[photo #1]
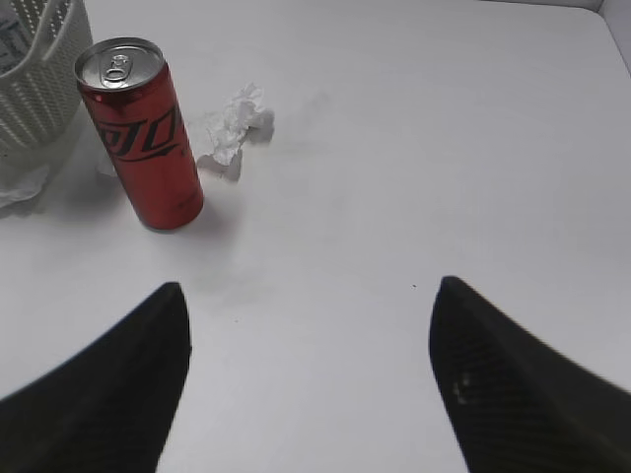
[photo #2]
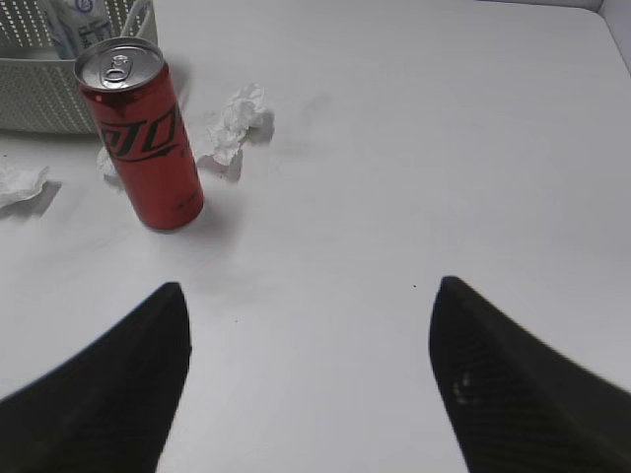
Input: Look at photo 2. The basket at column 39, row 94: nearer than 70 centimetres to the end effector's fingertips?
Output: yes
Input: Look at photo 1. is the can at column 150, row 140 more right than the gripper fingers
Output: no
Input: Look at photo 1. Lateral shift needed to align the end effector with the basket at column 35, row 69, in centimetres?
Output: left: 19.4 centimetres
